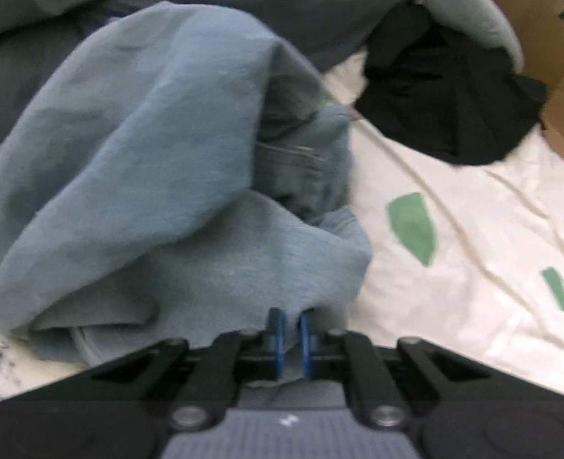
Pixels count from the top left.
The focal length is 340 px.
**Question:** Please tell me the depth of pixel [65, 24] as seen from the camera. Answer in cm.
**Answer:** 21.3 cm

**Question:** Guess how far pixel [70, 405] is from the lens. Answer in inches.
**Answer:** 2.1 in

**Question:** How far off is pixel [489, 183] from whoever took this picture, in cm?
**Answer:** 34.6 cm

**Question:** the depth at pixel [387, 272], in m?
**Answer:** 0.284 m

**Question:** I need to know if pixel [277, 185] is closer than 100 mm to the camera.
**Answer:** no

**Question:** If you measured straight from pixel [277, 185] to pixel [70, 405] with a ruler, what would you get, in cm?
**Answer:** 20.7 cm

